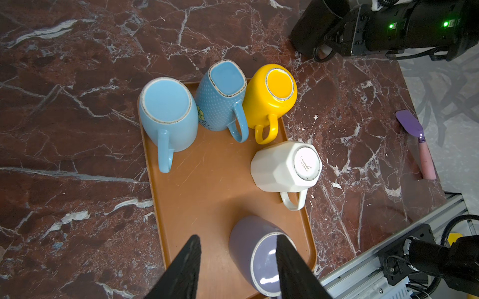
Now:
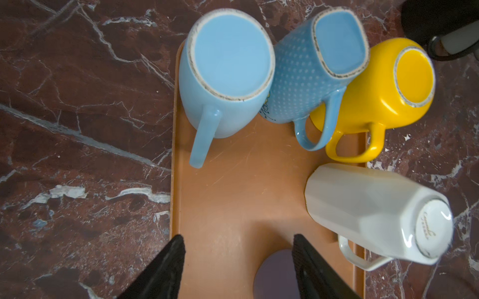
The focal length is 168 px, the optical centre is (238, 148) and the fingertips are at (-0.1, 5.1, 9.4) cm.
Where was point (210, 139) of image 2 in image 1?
[168, 150]
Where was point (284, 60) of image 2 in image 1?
[202, 93]
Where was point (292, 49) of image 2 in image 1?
[204, 86]
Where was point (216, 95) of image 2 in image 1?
[161, 122]
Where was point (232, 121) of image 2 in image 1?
[179, 135]
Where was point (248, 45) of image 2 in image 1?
[174, 93]
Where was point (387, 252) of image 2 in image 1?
[291, 187]
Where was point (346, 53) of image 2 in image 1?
[232, 82]
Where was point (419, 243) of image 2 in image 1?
[300, 174]
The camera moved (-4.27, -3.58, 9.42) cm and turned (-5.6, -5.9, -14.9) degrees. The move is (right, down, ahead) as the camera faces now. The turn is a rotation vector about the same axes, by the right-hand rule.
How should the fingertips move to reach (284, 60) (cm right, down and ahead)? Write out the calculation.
In image 1: (202, 93)
Lens distortion: small
Corrected for the turn = (202, 93) rotated by (5.6, 5.9, 14.9) degrees = (236, 70)
Shift in x = 236 - 284 = -48 px
Pixels from centre = 236 - 238 = -2 px
Depth = (focal length * move right - pixels from centre * move ahead) / shift = (168 * (-4.27) - (-2) * 9.42) / (-48) = (-717.36 - (-18.84)) / (-48) = -698.52 / (-48) = 14.6 cm
Right of the camera ~ 3.9 cm
Down from the camera ~ -7.2 cm
Offset = (right, down, depth) - fingertips = (3.9, -7.2, 14.6) - (-0.1, 5.1, 9.4) = (4.0, -12.3, 5.2) cm
Between the fingers? no
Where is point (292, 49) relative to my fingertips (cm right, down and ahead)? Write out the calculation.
In image 1: (204, 86)
Lens distortion: small
Corrected for the turn = (204, 86) rotated by (5.6, 5.9, 14.9) degrees = (240, 63)
Shift in x = 240 - 292 = -52 px
Pixels from centre = 240 - 238 = 2 px
Depth = (focal length * move right - pixels from centre * move ahead) / shift = (168 * (-4.27) - 2 * 9.42) / (-52) = (-717.36 - 18.84) / (-52) = -736.2 / (-52) = 14.2 cm
Right of the camera ~ 4.6 cm
Down from the camera ~ -7.9 cm
Offset = (right, down, depth) - fingertips = (4.6, -7.9, 14.2) - (-0.1, 5.1, 9.4) = (4.7, -13.0, 4.8) cm
Between the fingers? no
